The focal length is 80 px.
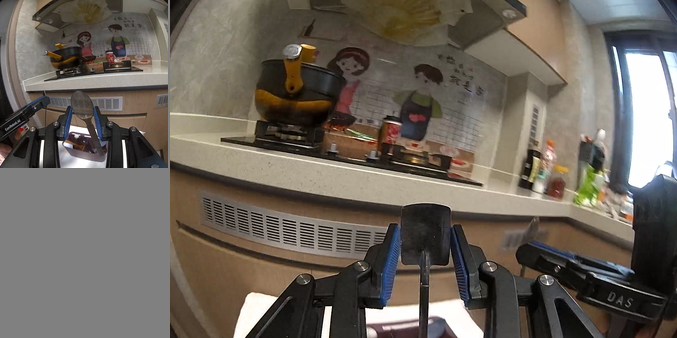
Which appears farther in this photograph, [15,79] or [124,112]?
[15,79]

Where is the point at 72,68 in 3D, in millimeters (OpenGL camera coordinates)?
(-101, 134, -684)

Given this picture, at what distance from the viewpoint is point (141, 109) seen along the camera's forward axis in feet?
1.021

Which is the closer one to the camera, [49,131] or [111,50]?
[49,131]

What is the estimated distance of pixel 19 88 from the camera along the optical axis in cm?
55.2

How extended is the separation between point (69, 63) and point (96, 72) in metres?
0.271

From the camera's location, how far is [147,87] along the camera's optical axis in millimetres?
279

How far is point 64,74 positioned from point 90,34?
1.888 feet

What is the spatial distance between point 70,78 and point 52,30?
1.007m

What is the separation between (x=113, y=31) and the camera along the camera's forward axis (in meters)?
0.711

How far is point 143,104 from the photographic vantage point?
11.95 inches

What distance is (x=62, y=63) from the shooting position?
611 millimetres

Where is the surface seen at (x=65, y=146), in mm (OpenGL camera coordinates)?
(-76, -254, -243)

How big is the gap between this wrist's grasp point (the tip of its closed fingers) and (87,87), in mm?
241

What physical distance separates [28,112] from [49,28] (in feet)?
3.826

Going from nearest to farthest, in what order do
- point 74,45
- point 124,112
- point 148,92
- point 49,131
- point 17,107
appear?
point 49,131
point 148,92
point 124,112
point 17,107
point 74,45

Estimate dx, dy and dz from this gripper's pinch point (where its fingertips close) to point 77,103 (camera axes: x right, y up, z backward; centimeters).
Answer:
(-1.0, 0.9, -1.0)

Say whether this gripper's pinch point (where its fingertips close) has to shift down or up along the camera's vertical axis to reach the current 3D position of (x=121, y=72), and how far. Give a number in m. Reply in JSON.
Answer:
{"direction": "up", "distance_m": 0.095}

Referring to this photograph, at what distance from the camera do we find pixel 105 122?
8.1 centimetres

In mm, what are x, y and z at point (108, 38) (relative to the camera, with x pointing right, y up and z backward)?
(277, 512, -760)

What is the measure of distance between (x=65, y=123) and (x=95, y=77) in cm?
27.9

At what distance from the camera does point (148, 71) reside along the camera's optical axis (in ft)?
0.980

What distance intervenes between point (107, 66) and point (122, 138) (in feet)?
1.749

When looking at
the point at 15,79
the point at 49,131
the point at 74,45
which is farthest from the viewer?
the point at 74,45

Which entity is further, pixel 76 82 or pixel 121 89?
pixel 76 82

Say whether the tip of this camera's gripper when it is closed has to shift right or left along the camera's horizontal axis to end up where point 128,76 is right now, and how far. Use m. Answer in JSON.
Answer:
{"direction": "right", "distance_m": 0.181}

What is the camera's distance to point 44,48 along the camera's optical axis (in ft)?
2.795
